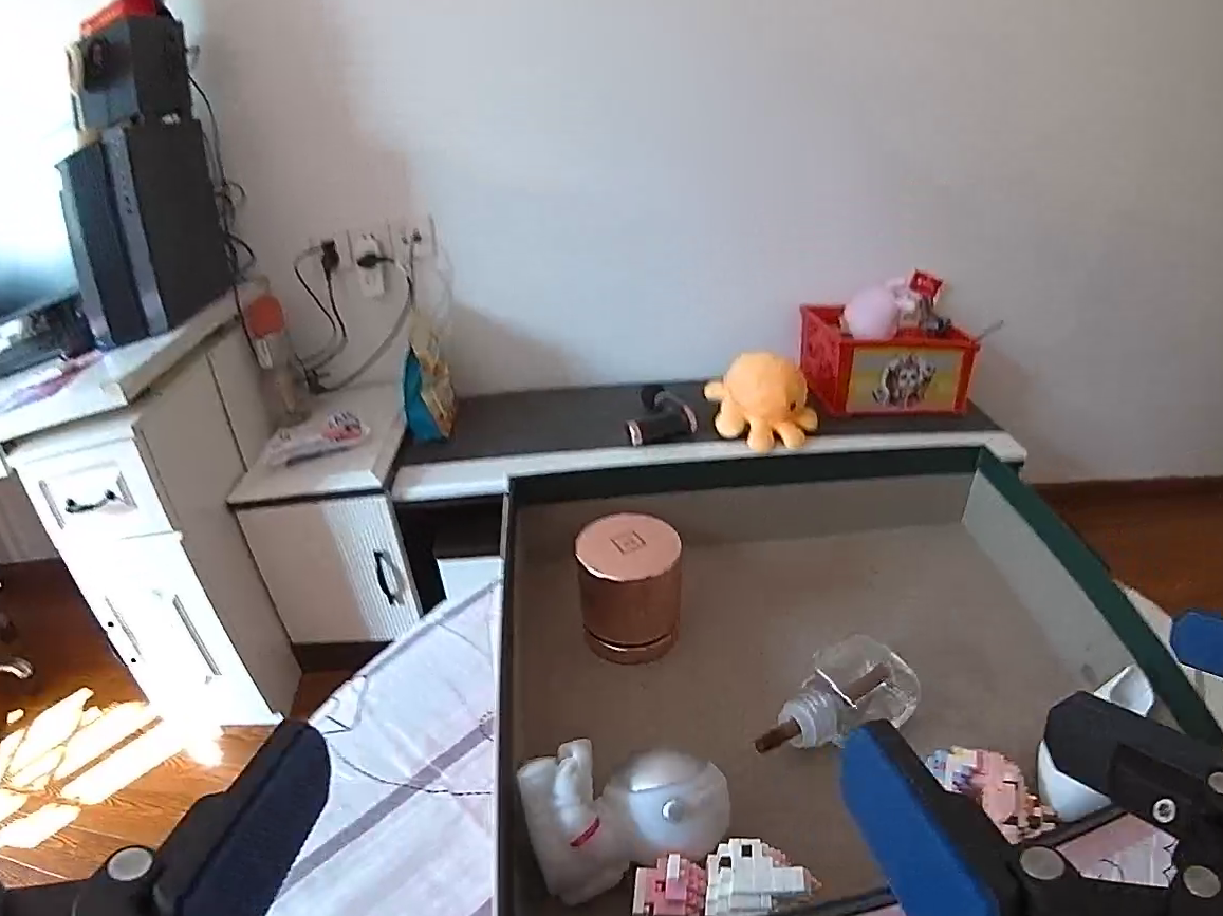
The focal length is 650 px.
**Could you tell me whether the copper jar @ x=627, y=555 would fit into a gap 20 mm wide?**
no

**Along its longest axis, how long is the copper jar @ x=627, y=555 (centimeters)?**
6.8 cm

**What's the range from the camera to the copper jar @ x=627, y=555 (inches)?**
11.1 in

